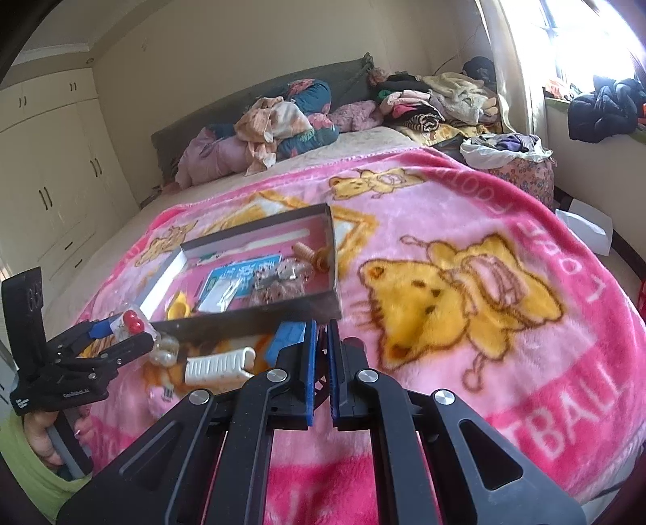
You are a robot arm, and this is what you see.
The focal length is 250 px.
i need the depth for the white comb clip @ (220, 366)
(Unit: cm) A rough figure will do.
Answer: 19
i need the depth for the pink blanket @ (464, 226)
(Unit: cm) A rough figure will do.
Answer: 30
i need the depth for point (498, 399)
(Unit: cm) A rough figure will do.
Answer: 13
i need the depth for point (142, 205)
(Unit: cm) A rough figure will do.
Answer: 212
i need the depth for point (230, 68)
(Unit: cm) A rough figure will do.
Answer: 165
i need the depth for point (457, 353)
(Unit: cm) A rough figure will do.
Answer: 17
